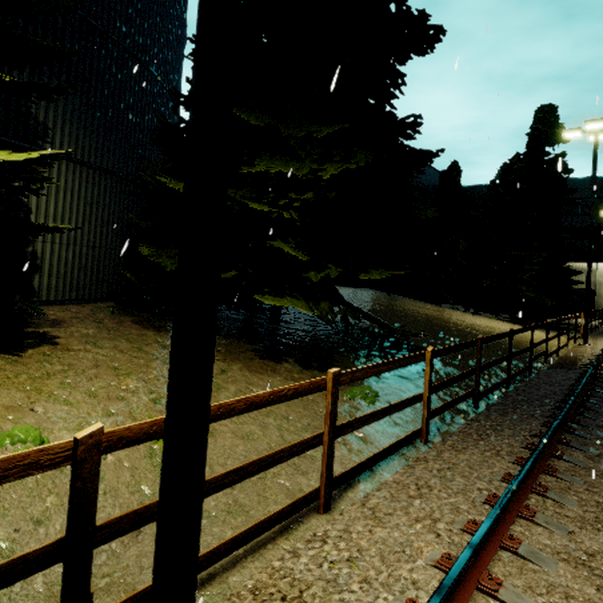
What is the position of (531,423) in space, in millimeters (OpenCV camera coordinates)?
(3810, 1980, 7660)

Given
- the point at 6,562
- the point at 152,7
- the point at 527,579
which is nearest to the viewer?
the point at 6,562

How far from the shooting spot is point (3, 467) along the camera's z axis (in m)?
2.14

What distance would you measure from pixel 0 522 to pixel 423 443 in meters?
5.23

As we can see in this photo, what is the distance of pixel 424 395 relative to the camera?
21.5 feet

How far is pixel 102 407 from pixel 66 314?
3.94 meters

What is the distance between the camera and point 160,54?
439 inches

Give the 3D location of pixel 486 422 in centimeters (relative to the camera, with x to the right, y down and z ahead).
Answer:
(313, 201, 781)

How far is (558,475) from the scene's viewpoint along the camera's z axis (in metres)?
5.61

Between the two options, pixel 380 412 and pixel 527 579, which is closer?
pixel 527 579

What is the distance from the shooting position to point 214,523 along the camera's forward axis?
13.8 ft

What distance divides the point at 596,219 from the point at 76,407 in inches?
2229

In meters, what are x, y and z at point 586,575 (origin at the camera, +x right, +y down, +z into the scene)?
(2.26, 2.16, 3.83)

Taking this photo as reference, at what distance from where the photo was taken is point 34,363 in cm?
570

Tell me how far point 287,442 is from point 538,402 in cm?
606

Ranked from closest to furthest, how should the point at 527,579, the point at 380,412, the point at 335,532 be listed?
1. the point at 527,579
2. the point at 335,532
3. the point at 380,412

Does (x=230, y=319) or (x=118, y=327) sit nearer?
(x=118, y=327)

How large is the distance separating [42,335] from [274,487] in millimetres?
4608

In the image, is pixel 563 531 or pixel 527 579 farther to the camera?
pixel 563 531

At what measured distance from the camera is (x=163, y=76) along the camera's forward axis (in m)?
11.5

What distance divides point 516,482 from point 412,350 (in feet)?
20.5

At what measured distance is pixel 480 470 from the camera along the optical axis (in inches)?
221

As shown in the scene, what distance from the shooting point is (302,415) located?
21.0ft
